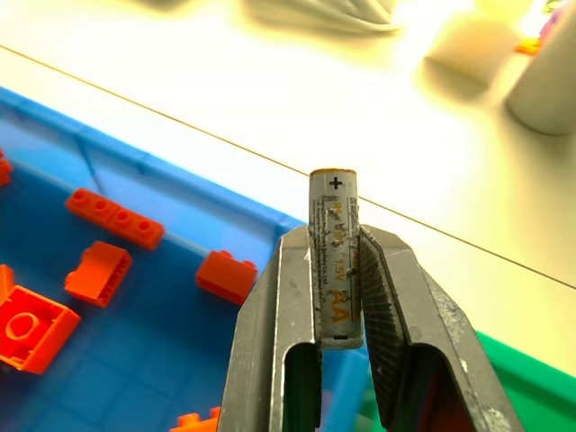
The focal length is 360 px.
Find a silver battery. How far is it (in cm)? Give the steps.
Position in the image: (334, 224)
Edge pixels: (331, 168), (337, 347)
Size in pixels = √((337 - 331)² + (347 - 168)²) = 179 px
Actual size ≈ 4.7 cm
Distance = focal length × actual size / size in pixels = 360 × 4.7 / 179 = 9.5 cm
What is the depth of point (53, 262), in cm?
20.5
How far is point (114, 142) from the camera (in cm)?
19.7
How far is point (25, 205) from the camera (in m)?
0.220
